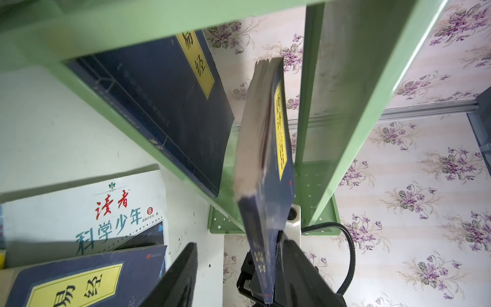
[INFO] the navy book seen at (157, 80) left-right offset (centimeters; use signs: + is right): -5.9
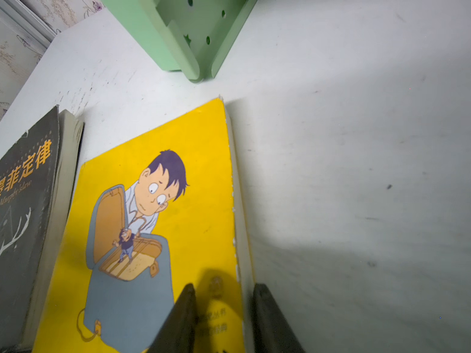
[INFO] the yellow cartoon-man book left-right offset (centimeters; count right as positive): -3.7
